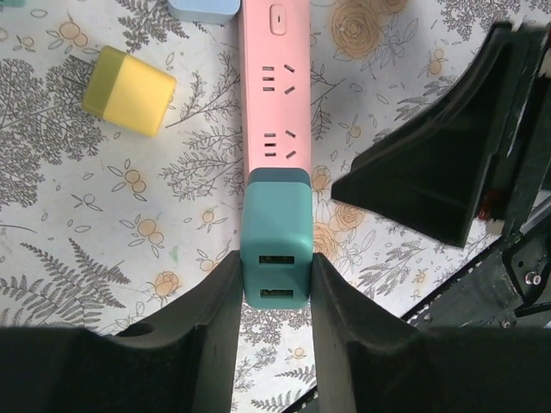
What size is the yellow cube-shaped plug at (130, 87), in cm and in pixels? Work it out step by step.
True size ≈ 4.1 cm
Opposite edges: (115, 124), (142, 61)
Size in the image = √((142 - 115)² + (124 - 61)²) = 69 px
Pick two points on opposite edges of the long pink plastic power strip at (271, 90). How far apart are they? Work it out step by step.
True size ≈ 4.6 cm
Opposite edges: (242, 91), (310, 90)
Size in the image = √((310 - 242)² + (91 - 90)²) = 68 px
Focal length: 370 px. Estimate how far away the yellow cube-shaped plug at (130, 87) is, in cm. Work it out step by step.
Depth = focal length · true size / size in the image = 370 · 4.1 / 69 = 22.0 cm
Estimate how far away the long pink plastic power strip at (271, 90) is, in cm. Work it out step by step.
Depth = focal length · true size / size in the image = 370 · 4.6 / 68 = 25.0 cm
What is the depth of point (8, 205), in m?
0.23
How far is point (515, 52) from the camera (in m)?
0.14
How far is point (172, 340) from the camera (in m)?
0.06
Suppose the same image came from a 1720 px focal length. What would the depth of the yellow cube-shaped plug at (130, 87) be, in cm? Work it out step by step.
Depth = focal length · true size / size in the image = 1720 · 4.1 / 69 = 102.2 cm
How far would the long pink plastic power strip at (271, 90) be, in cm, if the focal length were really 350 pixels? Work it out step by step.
Depth = focal length · true size / size in the image = 350 · 4.6 / 68 = 23.7 cm
